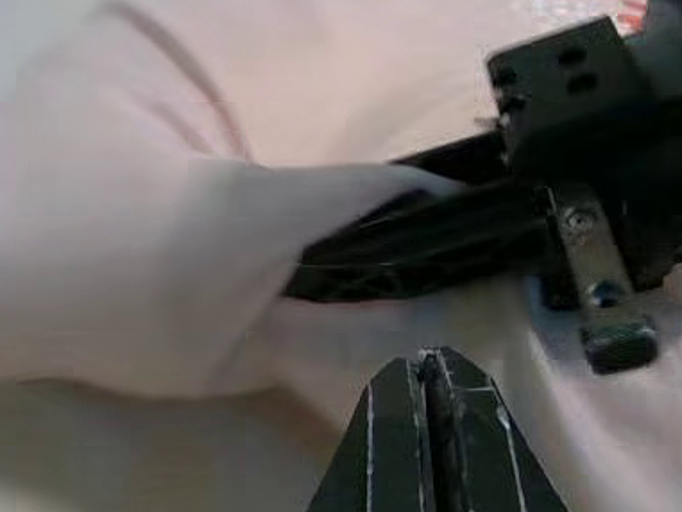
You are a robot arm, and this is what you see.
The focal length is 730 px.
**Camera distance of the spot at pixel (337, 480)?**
Around 3.1 inches.

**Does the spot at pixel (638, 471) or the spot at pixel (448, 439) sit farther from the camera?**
The spot at pixel (638, 471), it's more distant.

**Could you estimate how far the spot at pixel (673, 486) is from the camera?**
Somewhere near 6.1 inches.

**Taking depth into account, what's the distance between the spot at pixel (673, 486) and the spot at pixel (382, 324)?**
Around 2.9 inches.

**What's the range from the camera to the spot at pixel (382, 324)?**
Its depth is about 6.9 inches.

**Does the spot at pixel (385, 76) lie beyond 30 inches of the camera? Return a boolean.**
False

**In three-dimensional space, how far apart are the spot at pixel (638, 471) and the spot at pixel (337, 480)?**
Somewhere around 4.1 inches.

